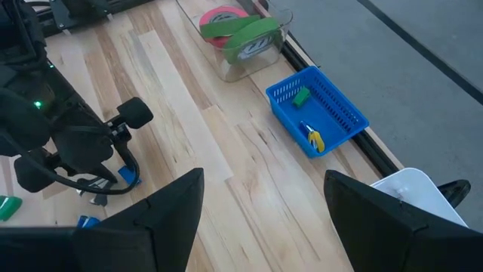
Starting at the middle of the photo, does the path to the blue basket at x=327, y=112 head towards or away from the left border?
Away from.
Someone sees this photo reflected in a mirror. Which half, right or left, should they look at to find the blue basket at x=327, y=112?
Left.
